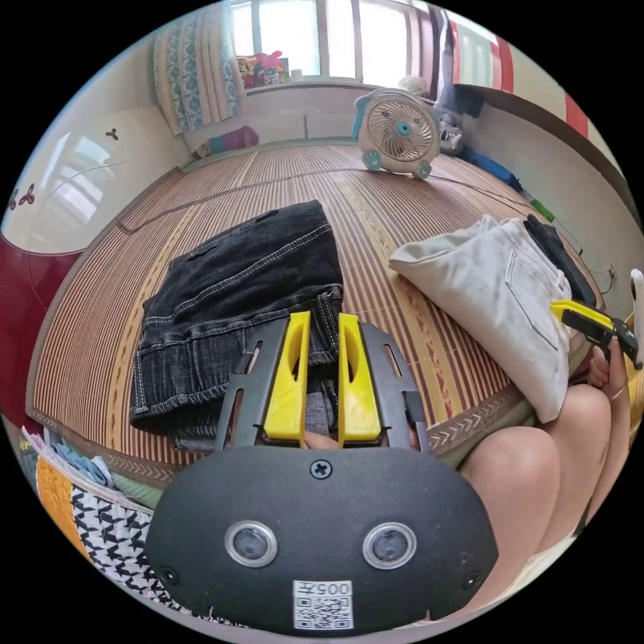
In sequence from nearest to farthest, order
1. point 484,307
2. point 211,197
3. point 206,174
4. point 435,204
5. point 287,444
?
point 287,444, point 484,307, point 435,204, point 211,197, point 206,174

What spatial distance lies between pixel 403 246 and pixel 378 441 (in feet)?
0.88

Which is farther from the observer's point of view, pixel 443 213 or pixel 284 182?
pixel 284 182

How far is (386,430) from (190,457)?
24.4 cm

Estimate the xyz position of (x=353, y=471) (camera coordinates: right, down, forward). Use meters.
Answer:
(0.009, 0.044, 0.047)

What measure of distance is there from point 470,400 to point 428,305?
0.15 m

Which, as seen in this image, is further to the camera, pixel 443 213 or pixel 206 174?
pixel 206 174

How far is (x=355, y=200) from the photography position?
0.40 m

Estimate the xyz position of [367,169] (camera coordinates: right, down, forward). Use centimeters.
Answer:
(16.2, -58.4, 55.2)

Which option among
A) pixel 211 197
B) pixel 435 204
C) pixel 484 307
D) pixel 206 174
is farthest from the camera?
pixel 206 174

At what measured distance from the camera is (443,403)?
195 millimetres

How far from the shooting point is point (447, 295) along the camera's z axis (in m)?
0.23

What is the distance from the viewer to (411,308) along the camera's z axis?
253 millimetres

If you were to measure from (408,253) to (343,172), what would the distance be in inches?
19.87

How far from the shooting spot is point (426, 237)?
33.3 cm

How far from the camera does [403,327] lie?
0.24 meters

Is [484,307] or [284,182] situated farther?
[284,182]

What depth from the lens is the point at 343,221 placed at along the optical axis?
13.53 inches

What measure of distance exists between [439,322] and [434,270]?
0.07 meters

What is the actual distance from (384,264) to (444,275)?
9.6cm

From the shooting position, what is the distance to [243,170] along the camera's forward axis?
65.1cm

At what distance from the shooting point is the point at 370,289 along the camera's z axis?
264 millimetres

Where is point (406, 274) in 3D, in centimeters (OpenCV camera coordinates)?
(11.9, -7.5, 25.2)
